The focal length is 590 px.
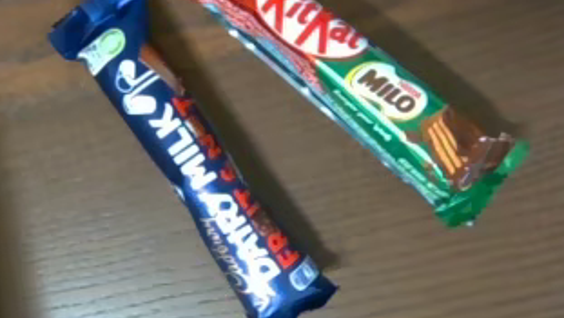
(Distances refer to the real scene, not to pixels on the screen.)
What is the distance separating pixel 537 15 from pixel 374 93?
71 millimetres

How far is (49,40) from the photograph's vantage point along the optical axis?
0.684ft

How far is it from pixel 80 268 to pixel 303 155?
0.336ft

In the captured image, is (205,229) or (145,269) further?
(145,269)

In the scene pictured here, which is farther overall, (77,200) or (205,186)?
(77,200)

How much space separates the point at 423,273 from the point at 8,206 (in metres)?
0.170

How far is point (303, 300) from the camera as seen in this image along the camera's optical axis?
0.218 metres

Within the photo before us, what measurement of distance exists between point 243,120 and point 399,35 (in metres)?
0.065

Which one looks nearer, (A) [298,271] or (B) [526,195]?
(A) [298,271]

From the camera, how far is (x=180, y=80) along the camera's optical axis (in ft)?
0.761

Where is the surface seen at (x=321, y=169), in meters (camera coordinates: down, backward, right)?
(0.005, -0.236, 0.014)

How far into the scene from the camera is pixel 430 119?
0.212 metres

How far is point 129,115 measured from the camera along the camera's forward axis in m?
0.211

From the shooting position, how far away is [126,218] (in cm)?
23.4

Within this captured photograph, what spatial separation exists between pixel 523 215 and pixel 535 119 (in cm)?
3.5

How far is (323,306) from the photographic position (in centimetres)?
23.8

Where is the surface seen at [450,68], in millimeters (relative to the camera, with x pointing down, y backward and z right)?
(-33, -236, 60)

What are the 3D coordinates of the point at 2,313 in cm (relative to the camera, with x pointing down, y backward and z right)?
(6.6, -23.3, -12.0)

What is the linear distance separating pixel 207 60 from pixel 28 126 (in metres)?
0.079

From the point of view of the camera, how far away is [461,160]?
0.214 m

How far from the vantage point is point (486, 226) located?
0.239 m
